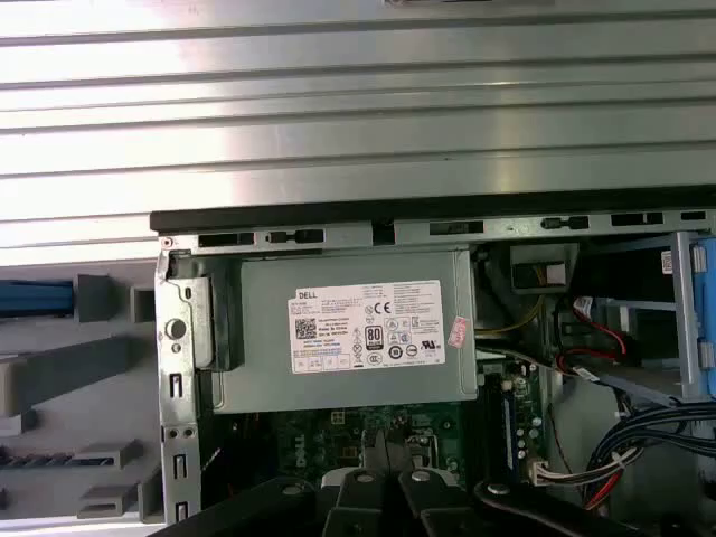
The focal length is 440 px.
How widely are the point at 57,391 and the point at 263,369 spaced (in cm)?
15.2

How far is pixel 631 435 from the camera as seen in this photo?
1.013 feet

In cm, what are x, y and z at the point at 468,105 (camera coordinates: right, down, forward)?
(9.7, -14.8, 38.9)

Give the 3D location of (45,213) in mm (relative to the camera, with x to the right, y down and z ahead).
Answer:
(-270, -52, 377)

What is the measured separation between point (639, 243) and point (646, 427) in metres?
0.140

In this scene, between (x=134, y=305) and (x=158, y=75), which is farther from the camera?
(x=158, y=75)

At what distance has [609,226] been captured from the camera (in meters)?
0.218

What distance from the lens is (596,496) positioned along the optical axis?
31.7 cm

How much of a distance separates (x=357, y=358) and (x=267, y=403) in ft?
0.163

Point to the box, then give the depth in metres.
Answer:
[348,329], 0.222 metres

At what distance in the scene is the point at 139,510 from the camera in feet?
1.076

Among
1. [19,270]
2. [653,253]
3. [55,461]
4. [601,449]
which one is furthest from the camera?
[19,270]

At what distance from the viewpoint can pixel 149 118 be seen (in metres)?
0.381

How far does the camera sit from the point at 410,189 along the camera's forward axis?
38.5 cm

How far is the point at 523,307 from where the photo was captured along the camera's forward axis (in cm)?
37.3

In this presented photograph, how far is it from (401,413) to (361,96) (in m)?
0.272

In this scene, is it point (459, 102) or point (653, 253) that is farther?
point (459, 102)

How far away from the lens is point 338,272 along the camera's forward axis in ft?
0.729
